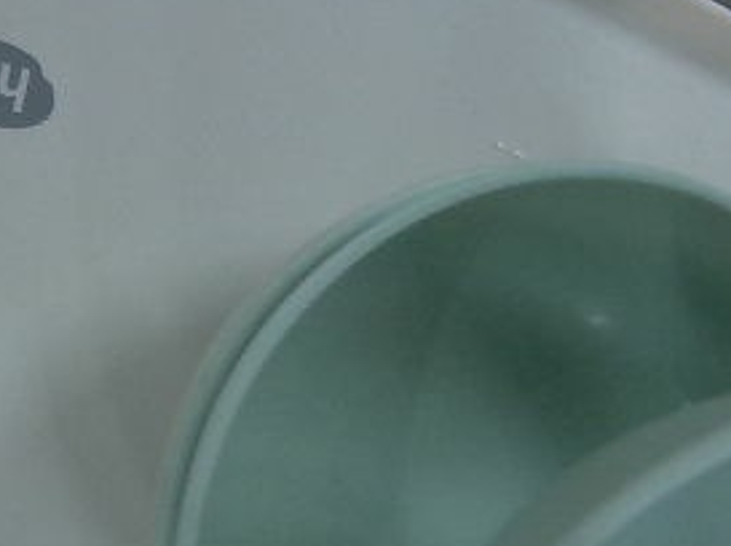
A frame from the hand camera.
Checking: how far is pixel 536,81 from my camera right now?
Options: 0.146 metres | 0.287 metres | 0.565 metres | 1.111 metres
0.287 metres
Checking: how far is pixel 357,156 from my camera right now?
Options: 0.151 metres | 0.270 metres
0.270 metres
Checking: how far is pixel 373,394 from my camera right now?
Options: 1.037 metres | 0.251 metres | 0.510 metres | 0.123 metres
0.251 metres
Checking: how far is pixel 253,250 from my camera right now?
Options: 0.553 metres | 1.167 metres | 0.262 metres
0.262 metres
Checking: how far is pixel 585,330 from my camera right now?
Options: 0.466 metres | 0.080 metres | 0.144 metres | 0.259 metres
0.259 metres
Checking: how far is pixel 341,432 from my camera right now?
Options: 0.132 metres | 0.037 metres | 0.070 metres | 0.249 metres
0.249 metres
